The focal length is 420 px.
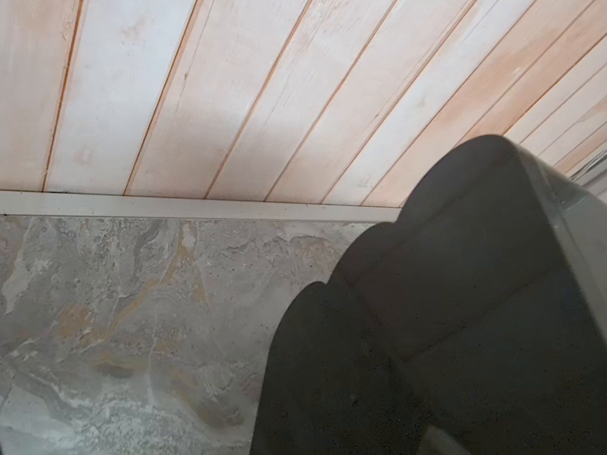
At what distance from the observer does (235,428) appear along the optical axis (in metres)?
0.249

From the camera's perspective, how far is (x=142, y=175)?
0.316 metres

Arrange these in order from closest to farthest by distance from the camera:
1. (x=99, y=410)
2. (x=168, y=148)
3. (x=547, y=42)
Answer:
(x=99, y=410)
(x=168, y=148)
(x=547, y=42)

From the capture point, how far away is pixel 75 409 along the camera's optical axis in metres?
0.200

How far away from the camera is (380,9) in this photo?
0.311m

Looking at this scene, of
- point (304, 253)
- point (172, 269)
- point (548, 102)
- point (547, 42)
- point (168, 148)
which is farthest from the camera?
point (548, 102)

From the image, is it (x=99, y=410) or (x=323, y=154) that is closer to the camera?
(x=99, y=410)

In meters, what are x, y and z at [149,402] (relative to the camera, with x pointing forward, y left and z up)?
(0.225, 0.086, -0.091)

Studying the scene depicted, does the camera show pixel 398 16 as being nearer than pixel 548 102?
Yes

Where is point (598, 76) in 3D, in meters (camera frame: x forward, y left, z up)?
(0.531, -0.304, 0.153)

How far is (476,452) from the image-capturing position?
6.51 inches

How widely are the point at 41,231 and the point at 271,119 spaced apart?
19.1 cm

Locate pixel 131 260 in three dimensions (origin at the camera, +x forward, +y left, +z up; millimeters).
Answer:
(267, 116, -21)

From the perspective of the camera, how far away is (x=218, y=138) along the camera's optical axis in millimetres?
328

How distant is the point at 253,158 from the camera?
1.199 feet

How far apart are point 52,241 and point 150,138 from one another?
99 mm

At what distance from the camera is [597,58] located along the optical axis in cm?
50.2

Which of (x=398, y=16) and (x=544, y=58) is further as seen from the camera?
(x=544, y=58)

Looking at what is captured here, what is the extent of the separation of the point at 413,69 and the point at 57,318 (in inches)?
12.89

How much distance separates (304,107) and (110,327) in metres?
0.219

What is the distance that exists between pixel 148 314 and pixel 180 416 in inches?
2.35

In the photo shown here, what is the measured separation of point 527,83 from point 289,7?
0.999ft

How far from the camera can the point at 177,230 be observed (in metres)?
0.304
